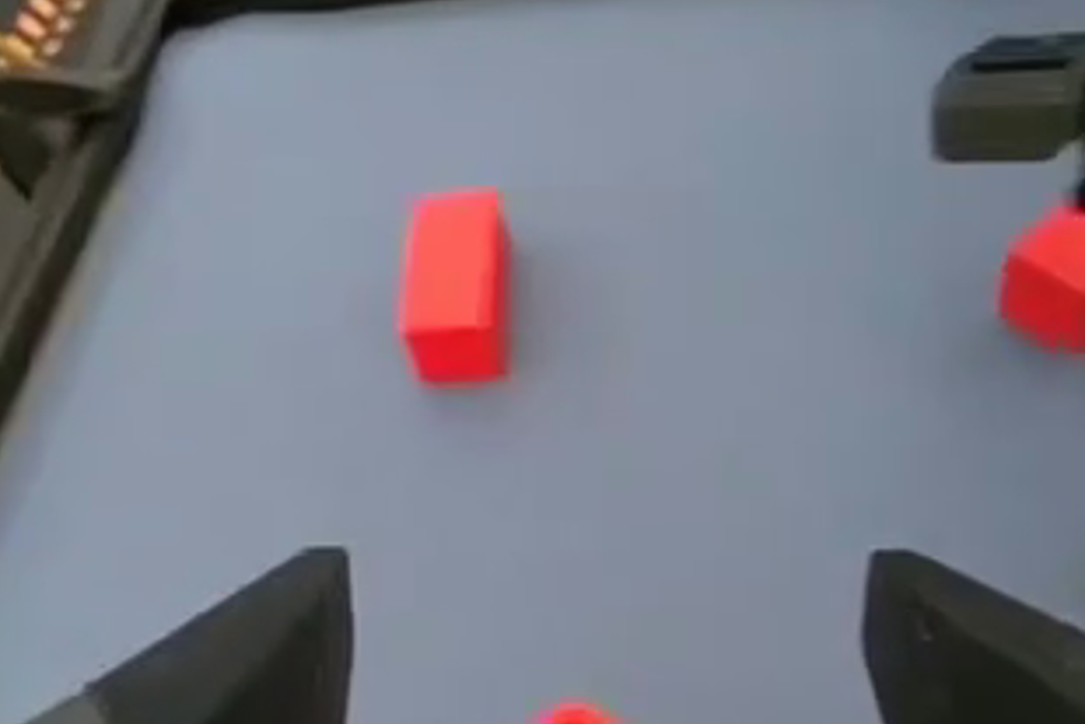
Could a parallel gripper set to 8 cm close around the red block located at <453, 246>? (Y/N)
Y.
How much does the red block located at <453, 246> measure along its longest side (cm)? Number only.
6.5
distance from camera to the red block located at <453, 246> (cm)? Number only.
37.6
